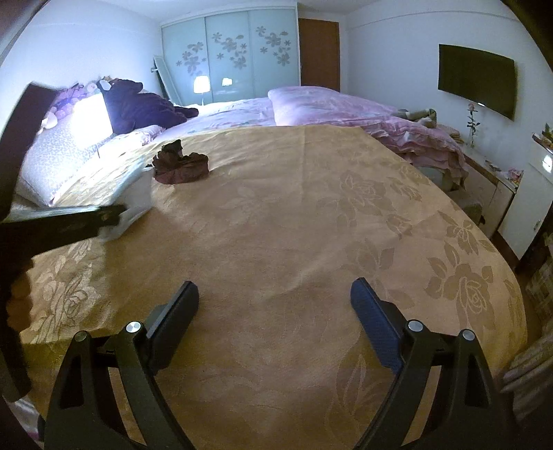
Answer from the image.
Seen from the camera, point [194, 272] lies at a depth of 129 millimetres.
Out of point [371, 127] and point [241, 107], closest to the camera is point [371, 127].
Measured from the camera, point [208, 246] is 146 millimetres away.
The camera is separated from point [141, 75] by 1832 millimetres.
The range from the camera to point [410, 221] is 162 millimetres.
